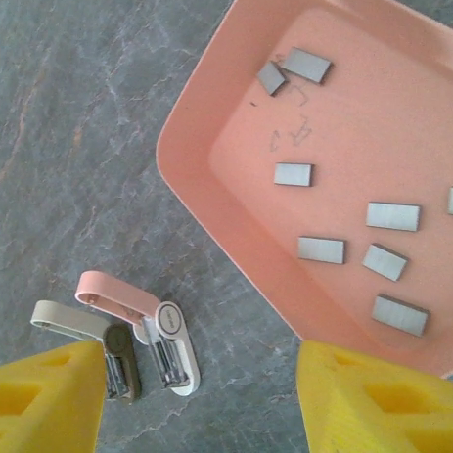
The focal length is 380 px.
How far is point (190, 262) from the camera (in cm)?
27.4
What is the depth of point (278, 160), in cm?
22.6
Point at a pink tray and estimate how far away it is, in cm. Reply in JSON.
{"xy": [406, 122], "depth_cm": 18.3}
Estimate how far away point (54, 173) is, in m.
0.39
